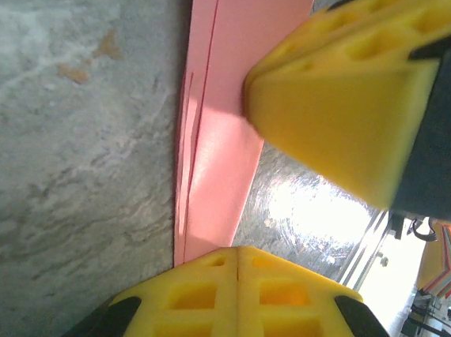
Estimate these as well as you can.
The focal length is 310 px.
which direction should the robot hand go, and how much, to face the paper located at (x=251, y=1) straight on
Roughly is fine. Answer: right by 0 centimetres, up by 7 centimetres
Tell me the distance between the camera and the paper located at (x=251, y=1). Roughly is fine. Answer: roughly 7 centimetres
